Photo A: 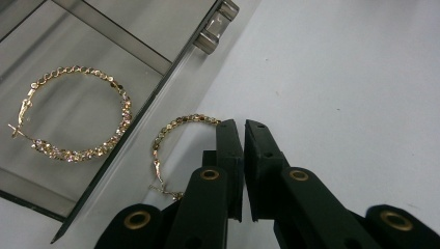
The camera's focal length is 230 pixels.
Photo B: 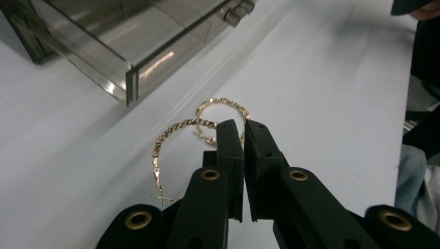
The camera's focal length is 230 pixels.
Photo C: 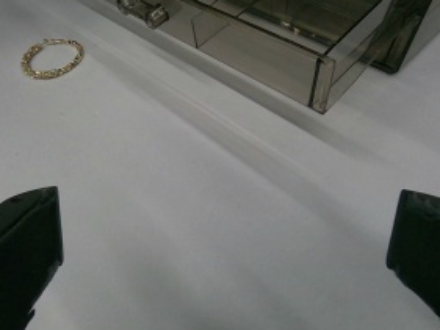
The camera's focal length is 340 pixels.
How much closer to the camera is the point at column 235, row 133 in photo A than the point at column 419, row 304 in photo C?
4.3 cm
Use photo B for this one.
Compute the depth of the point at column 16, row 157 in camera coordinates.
12.9 cm
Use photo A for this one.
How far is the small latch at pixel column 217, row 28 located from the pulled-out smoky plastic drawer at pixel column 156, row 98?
5.0 cm
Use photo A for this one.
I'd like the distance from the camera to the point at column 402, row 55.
14.8 cm
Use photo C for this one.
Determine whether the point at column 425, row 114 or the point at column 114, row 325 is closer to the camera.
the point at column 114, row 325
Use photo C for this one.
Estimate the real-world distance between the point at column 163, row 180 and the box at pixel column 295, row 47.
8.6 cm
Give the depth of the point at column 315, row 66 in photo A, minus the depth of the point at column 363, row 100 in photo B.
-9.2 cm
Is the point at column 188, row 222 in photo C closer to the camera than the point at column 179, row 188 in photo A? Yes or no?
no
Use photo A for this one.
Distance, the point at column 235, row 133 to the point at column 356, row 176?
7.5 cm
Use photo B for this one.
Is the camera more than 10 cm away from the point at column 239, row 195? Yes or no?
no
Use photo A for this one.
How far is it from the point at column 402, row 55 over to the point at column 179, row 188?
16.5 cm
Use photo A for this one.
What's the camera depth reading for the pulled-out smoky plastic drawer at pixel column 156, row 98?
12.0 cm
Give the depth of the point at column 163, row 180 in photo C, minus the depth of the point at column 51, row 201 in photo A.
7.2 cm
